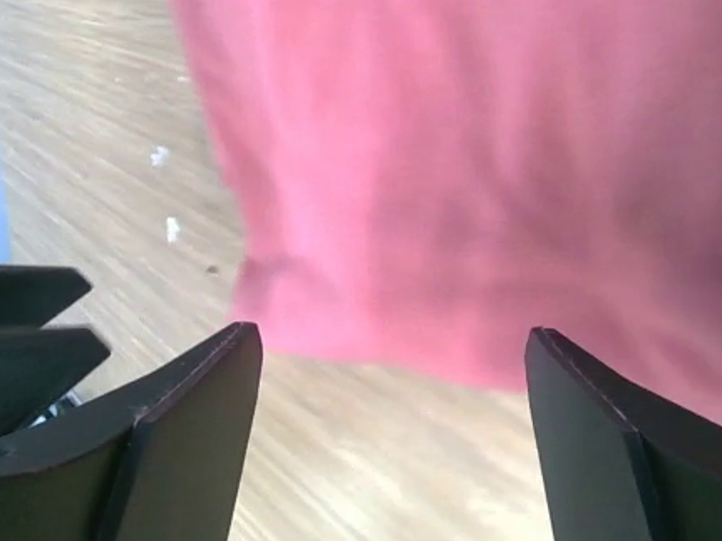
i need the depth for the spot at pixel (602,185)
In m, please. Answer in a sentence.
Looking through the camera, the spot at pixel (602,185) is about 0.16 m away.
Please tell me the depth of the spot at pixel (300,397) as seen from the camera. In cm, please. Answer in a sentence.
Seen from the camera, the spot at pixel (300,397) lies at a depth of 32 cm.
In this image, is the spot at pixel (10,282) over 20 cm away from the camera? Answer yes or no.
yes
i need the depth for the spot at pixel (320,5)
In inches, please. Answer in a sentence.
From where the picture was taken, the spot at pixel (320,5) is about 8 in away.
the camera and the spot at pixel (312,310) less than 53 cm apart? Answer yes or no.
yes
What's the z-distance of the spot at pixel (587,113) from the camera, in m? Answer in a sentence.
From the viewpoint of this photo, the spot at pixel (587,113) is 0.16 m away.
